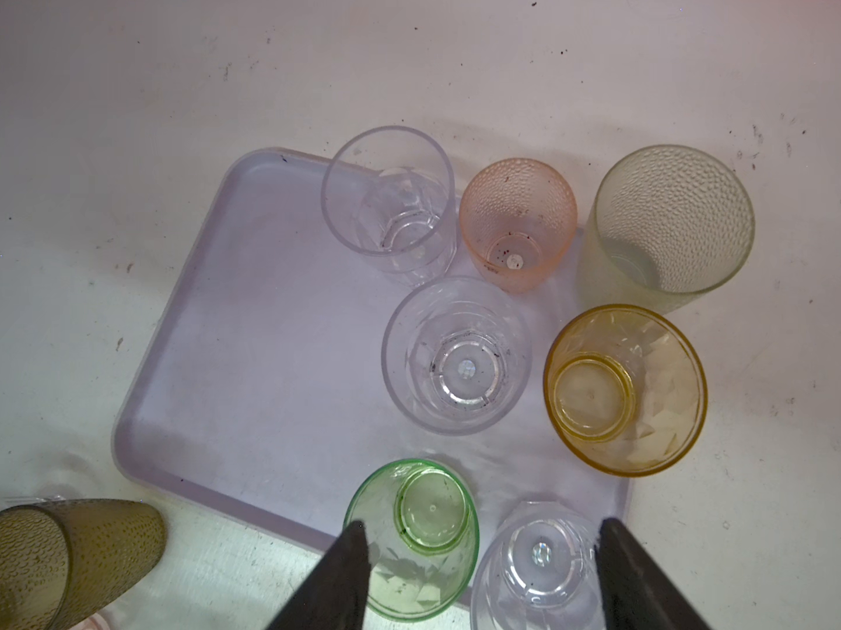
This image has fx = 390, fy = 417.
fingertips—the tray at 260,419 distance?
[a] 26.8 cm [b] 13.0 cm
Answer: a
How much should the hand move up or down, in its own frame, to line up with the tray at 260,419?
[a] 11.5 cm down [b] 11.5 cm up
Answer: a
